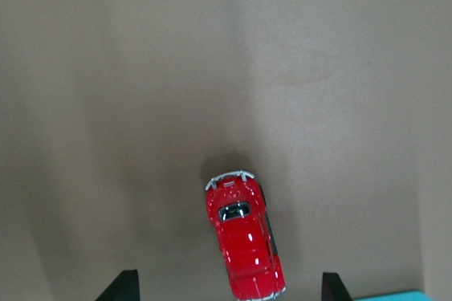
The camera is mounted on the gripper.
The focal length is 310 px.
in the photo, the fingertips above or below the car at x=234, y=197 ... below
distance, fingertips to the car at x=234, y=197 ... 3.2 inches
